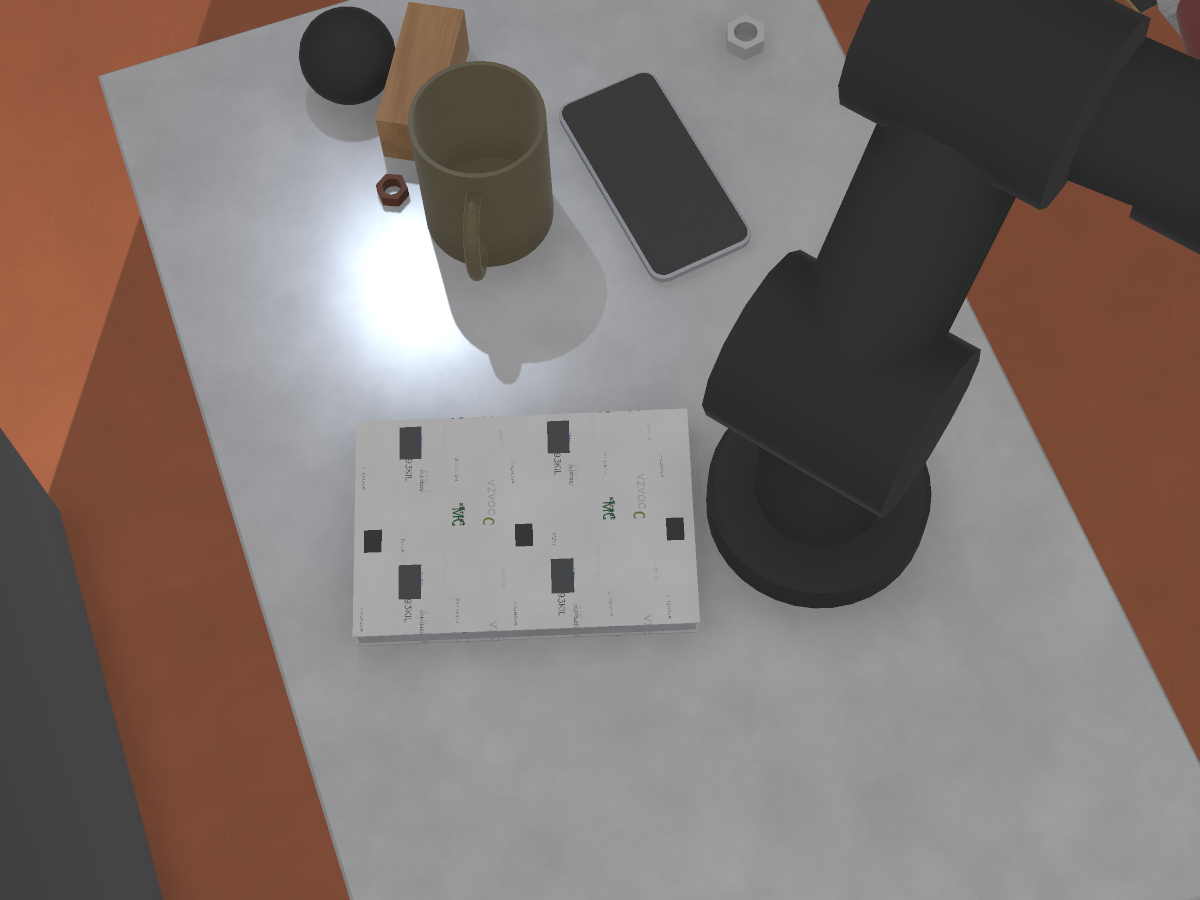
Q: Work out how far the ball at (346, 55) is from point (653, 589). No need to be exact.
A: Roughly 0.4 metres
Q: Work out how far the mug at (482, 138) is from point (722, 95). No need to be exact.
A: Roughly 0.2 metres
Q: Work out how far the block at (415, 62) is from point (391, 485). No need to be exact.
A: Roughly 0.3 metres
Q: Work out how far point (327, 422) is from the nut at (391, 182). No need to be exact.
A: Roughly 0.2 metres
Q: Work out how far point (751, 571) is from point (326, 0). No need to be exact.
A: Roughly 1.2 metres
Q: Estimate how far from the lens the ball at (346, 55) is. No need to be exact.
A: Roughly 1.3 metres
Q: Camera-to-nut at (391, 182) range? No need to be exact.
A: Roughly 1.3 metres
